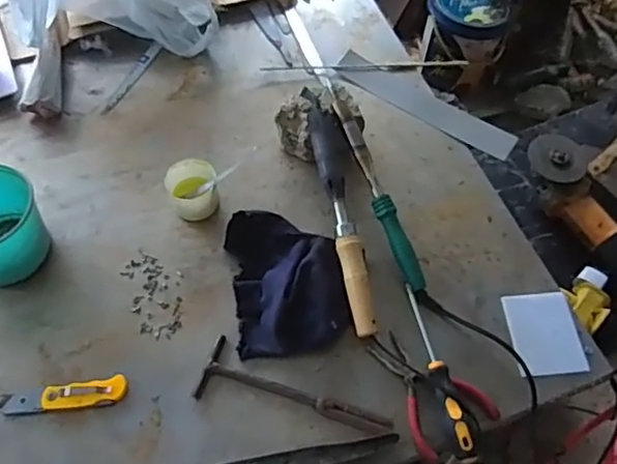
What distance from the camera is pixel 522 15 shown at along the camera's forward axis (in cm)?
176.4

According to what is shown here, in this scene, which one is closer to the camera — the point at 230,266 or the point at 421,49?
the point at 230,266

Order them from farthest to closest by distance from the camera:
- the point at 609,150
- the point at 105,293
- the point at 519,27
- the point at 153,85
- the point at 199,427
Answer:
the point at 519,27
the point at 609,150
the point at 153,85
the point at 105,293
the point at 199,427

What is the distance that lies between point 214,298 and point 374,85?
426 millimetres

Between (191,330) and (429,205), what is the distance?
35.8cm

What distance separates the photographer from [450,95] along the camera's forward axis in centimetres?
173.6

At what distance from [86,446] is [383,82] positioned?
0.656 m

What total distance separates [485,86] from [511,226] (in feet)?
3.388

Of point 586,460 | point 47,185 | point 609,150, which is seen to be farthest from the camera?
point 586,460

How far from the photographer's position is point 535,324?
29.08 inches

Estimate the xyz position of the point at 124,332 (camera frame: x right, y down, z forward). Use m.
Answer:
(-0.223, 0.123, 0.734)

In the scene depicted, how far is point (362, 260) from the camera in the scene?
745mm

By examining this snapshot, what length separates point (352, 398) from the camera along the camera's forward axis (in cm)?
68.8

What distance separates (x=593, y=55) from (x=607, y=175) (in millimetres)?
988

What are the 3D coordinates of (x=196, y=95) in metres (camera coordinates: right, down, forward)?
(-0.173, -0.210, 0.934)

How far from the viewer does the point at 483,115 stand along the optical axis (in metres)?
1.719

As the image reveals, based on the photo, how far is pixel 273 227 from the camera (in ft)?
2.571

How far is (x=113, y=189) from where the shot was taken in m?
0.839

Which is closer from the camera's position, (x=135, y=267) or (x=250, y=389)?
(x=250, y=389)

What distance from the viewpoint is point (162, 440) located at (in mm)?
667

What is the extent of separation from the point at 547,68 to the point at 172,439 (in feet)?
5.296

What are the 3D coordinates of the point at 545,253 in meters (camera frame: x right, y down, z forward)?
(0.391, 0.035, 1.000)
